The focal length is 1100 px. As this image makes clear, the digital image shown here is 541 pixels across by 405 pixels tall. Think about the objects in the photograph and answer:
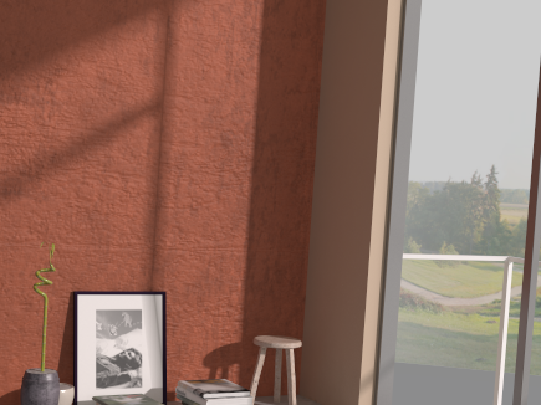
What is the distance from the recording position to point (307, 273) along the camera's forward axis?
19.0 ft

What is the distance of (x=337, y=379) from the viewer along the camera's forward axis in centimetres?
550

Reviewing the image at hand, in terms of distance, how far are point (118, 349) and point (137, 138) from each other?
1.01 m

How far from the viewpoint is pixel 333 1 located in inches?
224

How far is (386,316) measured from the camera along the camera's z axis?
17.5 feet

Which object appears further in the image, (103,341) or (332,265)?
(332,265)

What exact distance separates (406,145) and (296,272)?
3.10ft

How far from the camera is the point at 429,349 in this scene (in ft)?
72.4

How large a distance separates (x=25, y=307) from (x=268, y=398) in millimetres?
1359

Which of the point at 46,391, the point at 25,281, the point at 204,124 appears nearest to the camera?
the point at 46,391

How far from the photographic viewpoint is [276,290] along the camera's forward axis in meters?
5.73

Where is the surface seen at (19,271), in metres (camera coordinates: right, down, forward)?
(-1.14, 0.32, 5.09)

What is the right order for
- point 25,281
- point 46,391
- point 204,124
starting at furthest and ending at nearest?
point 204,124, point 25,281, point 46,391

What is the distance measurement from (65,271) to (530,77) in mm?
17696

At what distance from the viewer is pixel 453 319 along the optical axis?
72.1 ft

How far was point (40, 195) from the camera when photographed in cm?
512

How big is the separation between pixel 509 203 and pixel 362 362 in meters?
17.0

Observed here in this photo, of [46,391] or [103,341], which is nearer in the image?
[46,391]

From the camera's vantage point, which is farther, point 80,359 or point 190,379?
point 190,379

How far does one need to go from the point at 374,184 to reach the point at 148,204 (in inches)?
43.2

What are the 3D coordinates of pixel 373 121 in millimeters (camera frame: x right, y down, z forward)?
(499, -392, 5317)

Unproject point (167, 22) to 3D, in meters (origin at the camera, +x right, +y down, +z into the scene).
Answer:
(-0.49, -0.86, 5.36)

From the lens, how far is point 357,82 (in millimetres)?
5459
